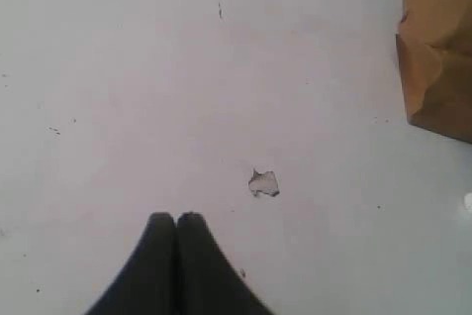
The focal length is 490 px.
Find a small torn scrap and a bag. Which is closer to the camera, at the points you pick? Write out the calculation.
Small torn scrap: at (262, 182), depth ≈ 31.9 cm
Bag: at (442, 37), depth ≈ 36.2 cm
Comparison: 31.9 < 36.2
Closer: small torn scrap
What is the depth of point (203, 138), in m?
0.34
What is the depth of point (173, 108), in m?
0.36
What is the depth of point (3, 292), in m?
0.24
